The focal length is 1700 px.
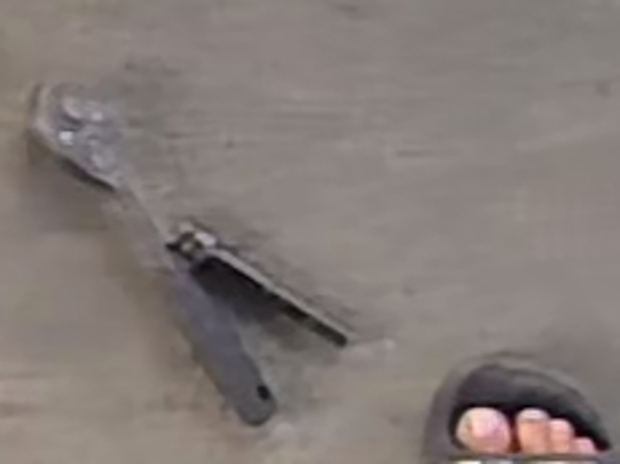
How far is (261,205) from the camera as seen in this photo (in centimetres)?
106.1

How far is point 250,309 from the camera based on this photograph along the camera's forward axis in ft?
3.473

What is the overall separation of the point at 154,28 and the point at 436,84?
0.585 feet

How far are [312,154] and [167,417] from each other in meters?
0.188

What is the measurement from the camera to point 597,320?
1082 mm

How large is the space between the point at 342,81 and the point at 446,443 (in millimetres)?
236

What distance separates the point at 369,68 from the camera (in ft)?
3.483

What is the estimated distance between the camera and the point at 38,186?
1052 millimetres

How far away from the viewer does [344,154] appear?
106.5 centimetres

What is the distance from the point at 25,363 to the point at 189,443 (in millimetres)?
113

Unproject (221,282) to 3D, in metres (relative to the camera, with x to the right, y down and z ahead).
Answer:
(-0.054, 0.031, 1.045)

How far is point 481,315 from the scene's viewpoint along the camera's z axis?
1.075 meters

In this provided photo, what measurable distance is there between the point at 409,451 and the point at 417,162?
0.604 ft

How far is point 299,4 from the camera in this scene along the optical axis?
1056mm

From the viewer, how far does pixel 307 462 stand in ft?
3.548

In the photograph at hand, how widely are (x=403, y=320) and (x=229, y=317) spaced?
0.112 meters

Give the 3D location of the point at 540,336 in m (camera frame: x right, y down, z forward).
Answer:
(0.144, 0.065, 1.056)

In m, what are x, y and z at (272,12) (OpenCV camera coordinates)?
(-0.023, -0.137, 1.056)
